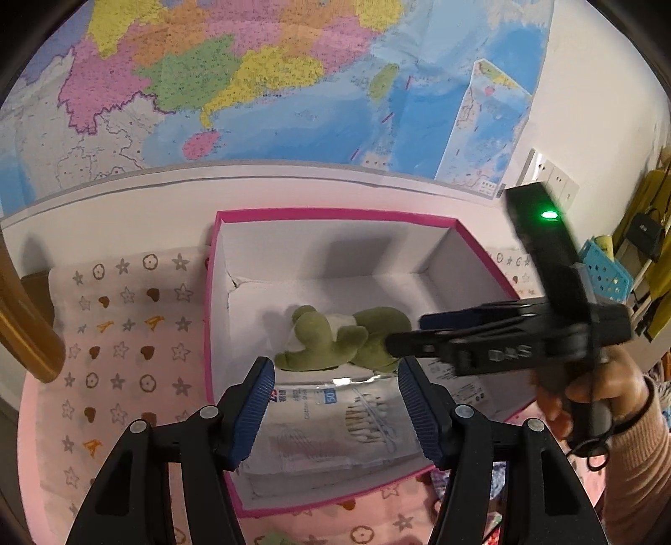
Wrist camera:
Need depth of the cloth at pixel (121,336) from the camera. Round it. Spell it out. -> Twenty-two centimetres
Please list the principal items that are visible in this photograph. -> A box, a green plush object, a white plastic packet, a wall map, a patterned pink cloth, a blue basket and a black hand-held device are visible.
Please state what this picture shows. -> The picture shows an open white box with pink edges containing a green soft object and a white packet, viewed from above a pair of black gripper jaws.
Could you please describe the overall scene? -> An open box rests on a pink surface patterned with stars, hearts and other small shapes, beneath a colourful map on a white wall. Black gripper jaws extend from the bottom of the view, while a person's hand at the right holds a black device with a lit green light. A blue basket and some yellowish fabric appear in the background at the right.
I need the actual distance from the map at pixel (251,84) to the cloth at pixel (121,336), not the on-screen one. Round it. Spell it out. -> Thirty centimetres
depth of pixel (131,271)
Round it. Spell it out. -> Twenty-three centimetres
What distance is there between the packet at pixel (335,424) and pixel (430,261)? Round it. Spell it out. -> Twenty-seven centimetres
